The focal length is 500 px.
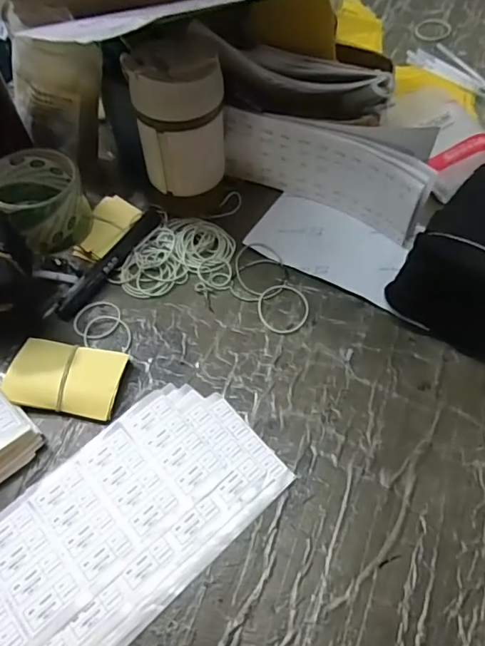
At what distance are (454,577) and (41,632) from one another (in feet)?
0.920

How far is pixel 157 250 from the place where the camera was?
504 millimetres

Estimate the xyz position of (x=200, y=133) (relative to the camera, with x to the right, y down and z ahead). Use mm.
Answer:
(-38, -174, 463)

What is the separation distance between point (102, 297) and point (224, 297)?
0.381ft

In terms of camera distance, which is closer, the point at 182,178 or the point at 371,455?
the point at 371,455

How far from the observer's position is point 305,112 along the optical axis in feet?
1.648

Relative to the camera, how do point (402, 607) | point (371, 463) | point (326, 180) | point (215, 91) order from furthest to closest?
point (326, 180), point (215, 91), point (371, 463), point (402, 607)

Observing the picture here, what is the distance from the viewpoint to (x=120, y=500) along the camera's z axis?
0.377m

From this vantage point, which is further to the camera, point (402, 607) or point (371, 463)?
point (371, 463)

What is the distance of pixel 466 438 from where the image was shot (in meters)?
0.406

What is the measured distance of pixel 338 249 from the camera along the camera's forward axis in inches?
20.08

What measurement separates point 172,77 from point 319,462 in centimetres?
33.8

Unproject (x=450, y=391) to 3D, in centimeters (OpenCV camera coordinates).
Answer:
(17.6, 5.8, 42.7)

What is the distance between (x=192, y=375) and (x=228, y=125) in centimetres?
25.9

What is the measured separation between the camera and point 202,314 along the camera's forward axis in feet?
1.547

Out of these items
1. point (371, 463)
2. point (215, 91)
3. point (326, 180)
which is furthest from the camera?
point (326, 180)

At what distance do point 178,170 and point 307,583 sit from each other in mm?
367

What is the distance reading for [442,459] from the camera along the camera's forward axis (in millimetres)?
397

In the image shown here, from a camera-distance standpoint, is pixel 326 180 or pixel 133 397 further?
pixel 326 180

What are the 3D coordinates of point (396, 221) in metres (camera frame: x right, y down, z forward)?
(0.150, -0.099, 0.493)

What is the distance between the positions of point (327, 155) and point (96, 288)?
0.256 m

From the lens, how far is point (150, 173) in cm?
50.0

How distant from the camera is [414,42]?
2.293 ft
